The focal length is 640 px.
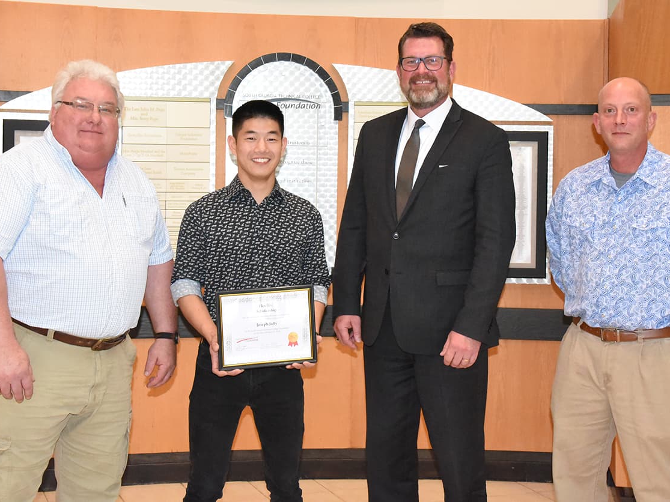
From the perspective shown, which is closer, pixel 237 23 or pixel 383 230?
pixel 383 230

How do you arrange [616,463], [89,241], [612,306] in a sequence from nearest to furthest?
[89,241] < [612,306] < [616,463]

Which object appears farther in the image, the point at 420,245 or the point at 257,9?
the point at 257,9

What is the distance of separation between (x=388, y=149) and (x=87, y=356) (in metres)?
1.34

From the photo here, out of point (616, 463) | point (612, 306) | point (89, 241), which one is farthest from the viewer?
point (616, 463)

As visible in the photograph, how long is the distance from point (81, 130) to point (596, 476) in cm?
247

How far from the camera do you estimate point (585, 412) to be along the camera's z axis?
106 inches

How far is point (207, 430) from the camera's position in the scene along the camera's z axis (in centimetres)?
243

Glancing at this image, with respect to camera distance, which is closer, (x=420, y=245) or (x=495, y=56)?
(x=420, y=245)

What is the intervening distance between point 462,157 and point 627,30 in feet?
6.05

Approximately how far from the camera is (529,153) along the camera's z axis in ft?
12.5

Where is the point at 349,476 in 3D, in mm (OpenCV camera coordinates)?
(88, 1372, 3910)

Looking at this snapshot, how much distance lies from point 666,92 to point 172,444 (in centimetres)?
334

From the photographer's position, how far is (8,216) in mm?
2046

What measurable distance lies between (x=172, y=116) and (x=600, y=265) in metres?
2.44

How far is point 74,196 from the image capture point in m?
2.19

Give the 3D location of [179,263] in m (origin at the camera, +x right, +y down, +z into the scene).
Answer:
(-0.61, 0.05, 2.52)

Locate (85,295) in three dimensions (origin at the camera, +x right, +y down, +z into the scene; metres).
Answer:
(-0.85, 0.15, 2.18)

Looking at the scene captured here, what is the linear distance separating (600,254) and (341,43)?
1.99 metres

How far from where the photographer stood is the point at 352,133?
3.79 m

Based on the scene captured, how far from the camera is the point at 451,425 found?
7.65ft

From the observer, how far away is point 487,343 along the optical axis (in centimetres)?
236

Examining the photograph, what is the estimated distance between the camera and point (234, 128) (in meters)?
2.57
